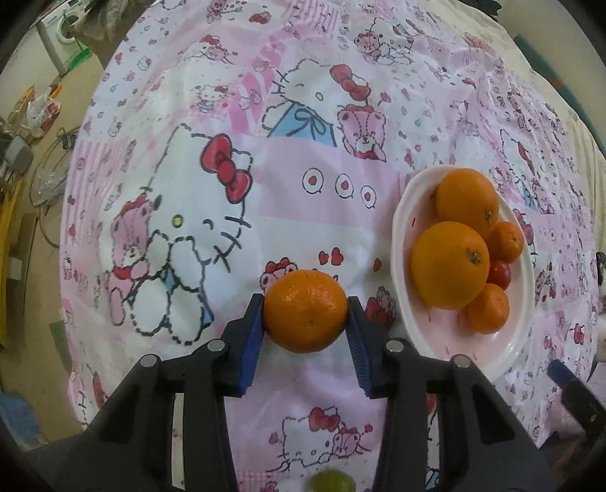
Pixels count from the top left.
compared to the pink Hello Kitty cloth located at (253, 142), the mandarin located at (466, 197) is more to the right in this shot.
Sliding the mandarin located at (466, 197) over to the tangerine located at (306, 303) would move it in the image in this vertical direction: down.
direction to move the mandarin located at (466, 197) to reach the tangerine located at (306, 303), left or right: left
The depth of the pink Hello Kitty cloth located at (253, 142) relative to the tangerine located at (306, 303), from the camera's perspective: farther.
